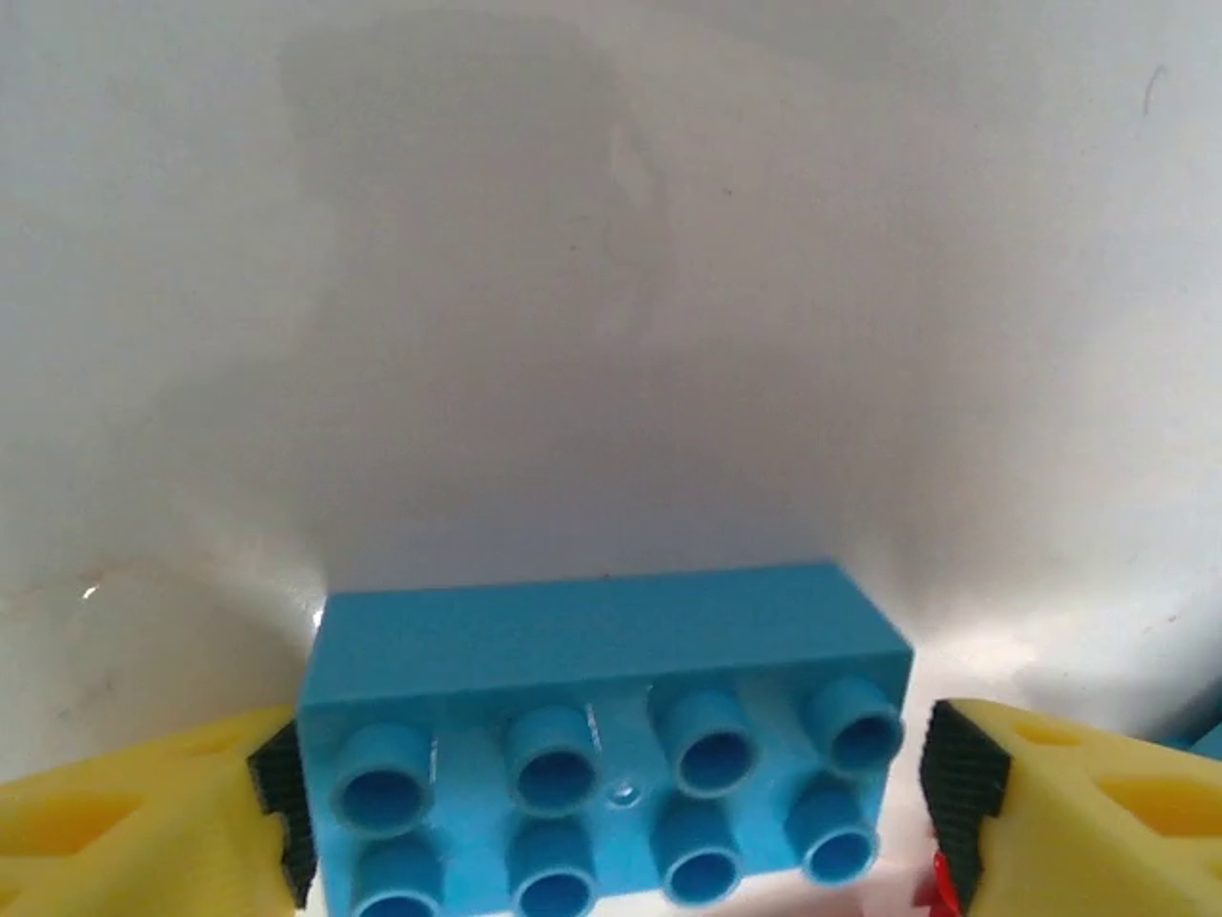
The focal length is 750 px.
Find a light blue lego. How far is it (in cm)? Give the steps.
Location: (545, 749)
Edge pixels: (304, 765), (899, 727)
Span in pixels = sqrt((899 - 304)**2 + (765 - 727)**2) = 596 px
Actual span ~ 6.0 cm
Depth = focal length * actual span / span in pixels = 750 * 6.0 / 596 = 7.6 cm
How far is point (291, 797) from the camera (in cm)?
8.4
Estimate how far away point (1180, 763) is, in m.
0.07
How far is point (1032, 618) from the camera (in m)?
0.11
